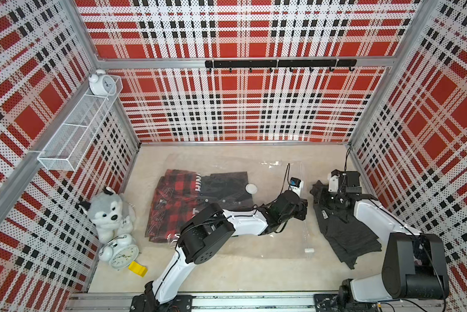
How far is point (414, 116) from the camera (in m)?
0.856
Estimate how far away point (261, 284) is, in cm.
80.5
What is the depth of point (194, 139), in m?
1.283
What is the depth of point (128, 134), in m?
1.183
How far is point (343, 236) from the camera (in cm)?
87.1
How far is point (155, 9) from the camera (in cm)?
78.6
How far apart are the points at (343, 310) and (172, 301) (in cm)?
52.4
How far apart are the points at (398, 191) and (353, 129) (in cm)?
40.6
